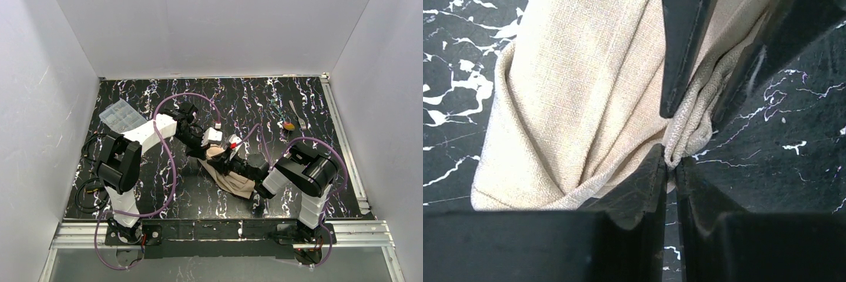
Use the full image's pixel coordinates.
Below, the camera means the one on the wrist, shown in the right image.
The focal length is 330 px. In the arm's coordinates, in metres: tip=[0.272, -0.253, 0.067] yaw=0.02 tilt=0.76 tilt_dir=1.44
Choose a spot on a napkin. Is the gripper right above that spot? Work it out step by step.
Napkin: at (580, 64)
Spot straight below the gripper: (661, 135)
Offset right in the picture: about -0.043 m
Offset up in the picture: about 0.040 m
Picture right, in the arm's axes = (cos(yaw), sin(yaw)) = (cos(0.02), sin(0.02)) = (1.000, 0.020)
Picture up, in the arm's axes = (-sin(yaw), cos(yaw)) = (-0.020, 1.000)
Move = offset right * picture right + offset up * picture up = -0.043 * (1.000, 0.020) + 0.040 * (-0.020, 1.000) = (-0.044, 0.039) m
Goal = tip + move = (0.272, -0.253) + (-0.044, 0.039) = (0.228, -0.214) m
Distance to move = sqrt((-0.044)^2 + 0.039^2) = 0.059 m
Lined up (within 0.02 m)? 0.059 >= 0.02, so no
